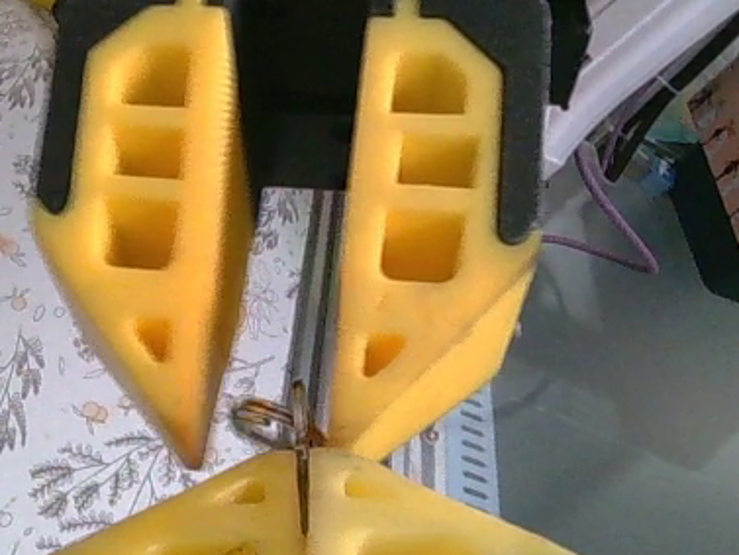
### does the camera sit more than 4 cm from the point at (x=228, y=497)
yep

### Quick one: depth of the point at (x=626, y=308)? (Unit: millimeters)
702 mm

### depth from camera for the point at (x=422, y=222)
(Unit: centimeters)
10.4 cm

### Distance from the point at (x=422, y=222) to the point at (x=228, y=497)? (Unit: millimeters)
44 mm

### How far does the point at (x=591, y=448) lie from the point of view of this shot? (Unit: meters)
0.581 m

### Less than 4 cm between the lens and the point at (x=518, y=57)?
nope

